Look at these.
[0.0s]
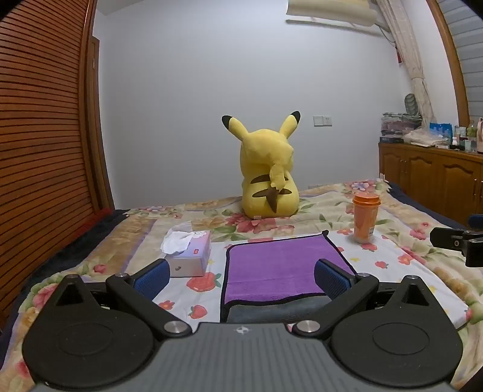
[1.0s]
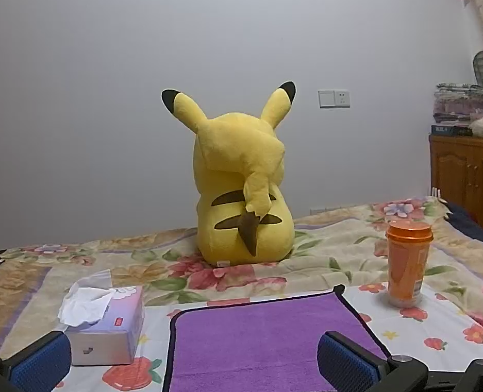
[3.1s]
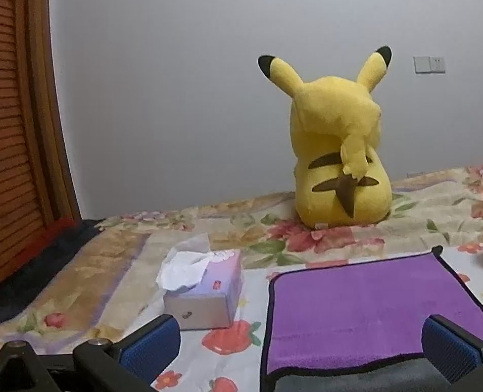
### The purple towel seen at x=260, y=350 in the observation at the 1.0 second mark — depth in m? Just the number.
0.492

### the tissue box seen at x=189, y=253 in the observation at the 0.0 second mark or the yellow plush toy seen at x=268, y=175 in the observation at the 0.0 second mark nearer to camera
tissue box

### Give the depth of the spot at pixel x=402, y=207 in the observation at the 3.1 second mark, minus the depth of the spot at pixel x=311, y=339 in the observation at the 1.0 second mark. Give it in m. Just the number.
0.403

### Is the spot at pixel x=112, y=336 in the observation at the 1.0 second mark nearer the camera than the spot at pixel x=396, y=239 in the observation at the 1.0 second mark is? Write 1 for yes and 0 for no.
1

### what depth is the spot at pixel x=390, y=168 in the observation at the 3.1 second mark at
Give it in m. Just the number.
1.830

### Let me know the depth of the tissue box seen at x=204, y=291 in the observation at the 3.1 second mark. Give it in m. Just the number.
0.492

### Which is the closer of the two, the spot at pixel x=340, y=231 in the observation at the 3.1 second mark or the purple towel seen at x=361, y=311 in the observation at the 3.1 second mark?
purple towel seen at x=361, y=311 in the observation at the 3.1 second mark

